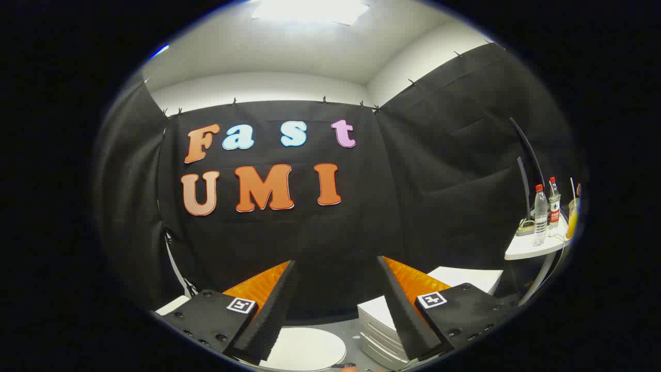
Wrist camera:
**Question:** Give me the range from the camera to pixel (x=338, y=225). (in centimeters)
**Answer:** 120 cm.

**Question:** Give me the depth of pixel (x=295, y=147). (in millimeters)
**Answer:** 1179 mm.

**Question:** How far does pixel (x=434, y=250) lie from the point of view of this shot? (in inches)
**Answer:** 46 in.

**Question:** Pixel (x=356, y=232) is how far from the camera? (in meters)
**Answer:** 1.24 m.

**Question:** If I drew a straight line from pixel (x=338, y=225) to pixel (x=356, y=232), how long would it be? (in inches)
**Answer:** 6 in.

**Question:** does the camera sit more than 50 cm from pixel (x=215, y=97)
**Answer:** Yes.

